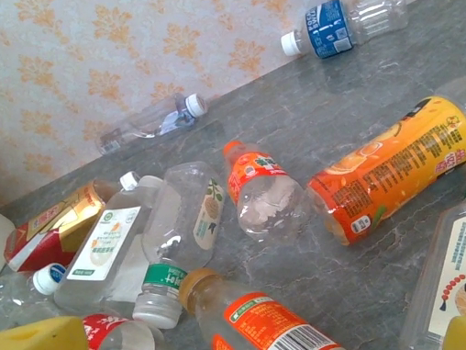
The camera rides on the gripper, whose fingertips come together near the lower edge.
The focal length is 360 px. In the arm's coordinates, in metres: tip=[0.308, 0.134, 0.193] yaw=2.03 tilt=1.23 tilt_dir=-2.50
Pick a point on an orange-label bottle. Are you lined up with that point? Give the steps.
Orange-label bottle: pixel (279, 348)
Spot straight below the gripper: below the picture
Gap right in the picture ≈ -0.048 m
Gap up in the picture ≈ 0.038 m
Picture right, in the arm's axes = (cos(yaw), sin(yaw)) = (cos(2.03), sin(2.03)) = (-0.443, 0.896)
Picture up, in the arm's axes = (-sin(yaw), cos(yaw)) = (-0.896, -0.443)
Move = gap right × picture right + gap up × picture up = -0.048 × (-0.443, 0.896) + 0.038 × (-0.896, -0.443) = (-0.013, -0.060) m
Goal = tip + move = (0.308, 0.134) + (-0.013, -0.060) = (0.295, 0.074) m
Distance to move = √((-0.013)² + (-0.060)²) = 0.061 m
Lined up (within 0.02 m)? 0.061 ≥ 0.02, so no
